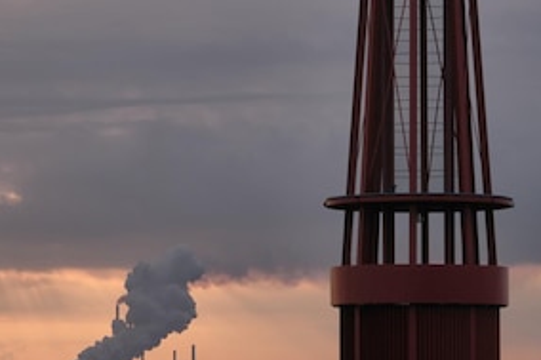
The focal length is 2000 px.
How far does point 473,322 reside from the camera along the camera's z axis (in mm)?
80294

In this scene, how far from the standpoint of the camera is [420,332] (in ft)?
262

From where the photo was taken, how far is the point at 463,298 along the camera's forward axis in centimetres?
7978

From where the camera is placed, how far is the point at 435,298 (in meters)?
79.5

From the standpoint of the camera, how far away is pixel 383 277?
8002 cm

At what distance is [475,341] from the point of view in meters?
80.3

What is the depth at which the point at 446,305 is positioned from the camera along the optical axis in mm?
79810

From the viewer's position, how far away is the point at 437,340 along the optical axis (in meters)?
79.8

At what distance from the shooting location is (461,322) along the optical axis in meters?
80.0
